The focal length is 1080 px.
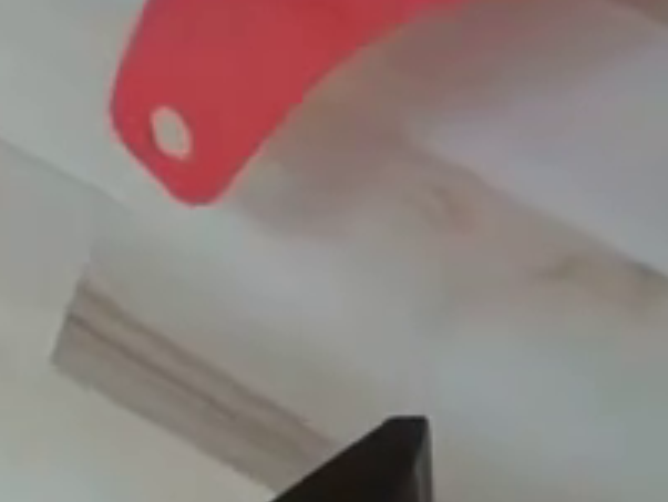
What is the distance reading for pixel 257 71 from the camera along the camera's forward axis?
7.60 inches

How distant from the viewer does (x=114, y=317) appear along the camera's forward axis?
0.261m

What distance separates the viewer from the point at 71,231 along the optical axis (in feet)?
0.857

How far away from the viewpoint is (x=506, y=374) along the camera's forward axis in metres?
0.227

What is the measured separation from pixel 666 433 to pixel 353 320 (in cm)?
7.1

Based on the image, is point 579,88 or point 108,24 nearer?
point 579,88

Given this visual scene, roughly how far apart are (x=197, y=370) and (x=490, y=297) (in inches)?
2.81

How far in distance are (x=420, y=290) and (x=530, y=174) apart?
35 millimetres

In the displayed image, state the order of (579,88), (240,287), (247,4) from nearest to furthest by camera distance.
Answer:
1. (247,4)
2. (579,88)
3. (240,287)

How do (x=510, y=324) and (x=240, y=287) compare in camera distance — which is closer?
(x=510, y=324)

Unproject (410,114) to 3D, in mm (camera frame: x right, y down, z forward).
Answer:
(17, -28, 227)

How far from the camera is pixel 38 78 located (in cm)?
25.8

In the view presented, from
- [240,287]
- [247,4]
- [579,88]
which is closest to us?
[247,4]

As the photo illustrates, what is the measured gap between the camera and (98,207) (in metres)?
0.258

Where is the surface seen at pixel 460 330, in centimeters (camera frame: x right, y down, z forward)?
(2.7, 1.7, 23.0)

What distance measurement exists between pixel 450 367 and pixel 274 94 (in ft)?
0.242

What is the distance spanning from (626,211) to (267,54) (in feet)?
0.253

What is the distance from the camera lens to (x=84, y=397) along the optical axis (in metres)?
0.267

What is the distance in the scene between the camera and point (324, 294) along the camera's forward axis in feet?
0.789

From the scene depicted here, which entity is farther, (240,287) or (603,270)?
(240,287)

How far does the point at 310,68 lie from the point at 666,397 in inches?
3.86

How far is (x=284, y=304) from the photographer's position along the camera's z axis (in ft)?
0.801

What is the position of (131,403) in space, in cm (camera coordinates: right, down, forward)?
(-4.6, 3.6, 26.2)
